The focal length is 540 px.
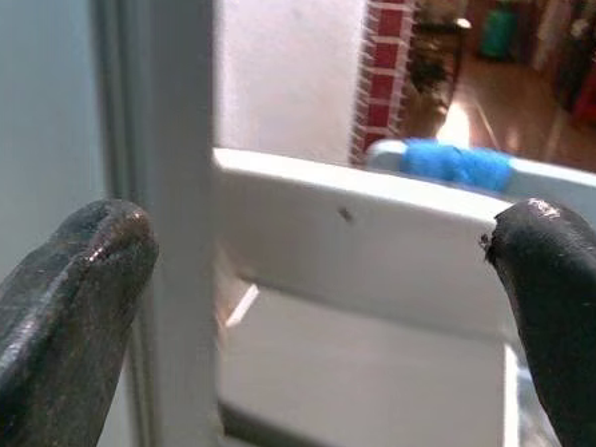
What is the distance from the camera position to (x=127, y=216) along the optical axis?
8.9 centimetres

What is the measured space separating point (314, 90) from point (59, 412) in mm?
892

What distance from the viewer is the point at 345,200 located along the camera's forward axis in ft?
1.400

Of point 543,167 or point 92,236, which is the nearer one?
point 92,236

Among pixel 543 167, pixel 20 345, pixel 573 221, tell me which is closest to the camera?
pixel 20 345

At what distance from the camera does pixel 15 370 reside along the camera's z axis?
0.187ft

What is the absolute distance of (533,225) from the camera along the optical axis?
89mm

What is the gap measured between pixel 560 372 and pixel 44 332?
72mm

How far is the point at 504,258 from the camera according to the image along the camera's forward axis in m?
0.097

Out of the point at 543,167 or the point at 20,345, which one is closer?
the point at 20,345

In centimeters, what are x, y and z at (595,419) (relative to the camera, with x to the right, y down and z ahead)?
(4.0, 2.6, 7.3)

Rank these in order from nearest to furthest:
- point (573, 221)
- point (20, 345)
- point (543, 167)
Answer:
1. point (20, 345)
2. point (573, 221)
3. point (543, 167)

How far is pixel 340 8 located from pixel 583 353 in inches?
34.41

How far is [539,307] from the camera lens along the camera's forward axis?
87 millimetres

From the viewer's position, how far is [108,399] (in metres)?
0.082

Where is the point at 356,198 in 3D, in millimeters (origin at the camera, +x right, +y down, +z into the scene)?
(45, -19, 422)

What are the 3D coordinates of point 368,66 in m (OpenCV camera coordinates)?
(0.117, -0.264, 0.893)

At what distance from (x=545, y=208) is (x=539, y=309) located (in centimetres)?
1.7

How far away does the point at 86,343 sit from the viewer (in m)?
0.070

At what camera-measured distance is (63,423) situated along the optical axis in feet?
0.215
